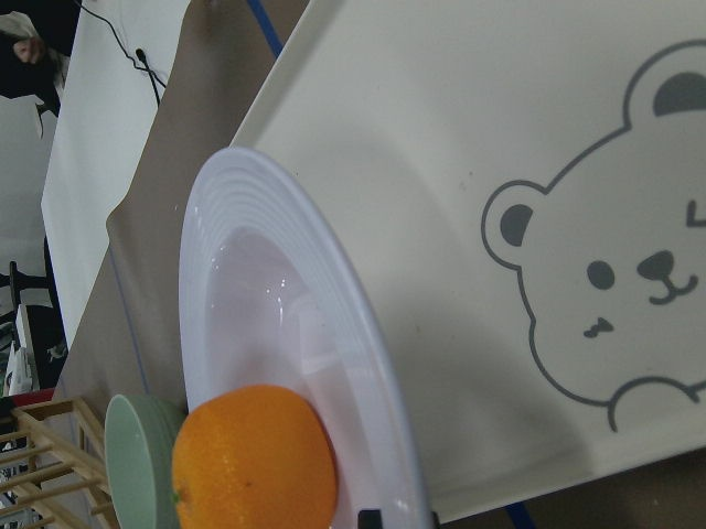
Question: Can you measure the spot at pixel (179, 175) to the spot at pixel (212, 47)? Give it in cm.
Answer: 11.9 cm

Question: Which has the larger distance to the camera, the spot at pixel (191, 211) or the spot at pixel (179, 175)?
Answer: the spot at pixel (179, 175)

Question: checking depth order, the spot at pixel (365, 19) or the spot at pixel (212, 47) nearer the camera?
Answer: the spot at pixel (365, 19)

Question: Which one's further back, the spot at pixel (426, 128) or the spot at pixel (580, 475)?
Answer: the spot at pixel (426, 128)

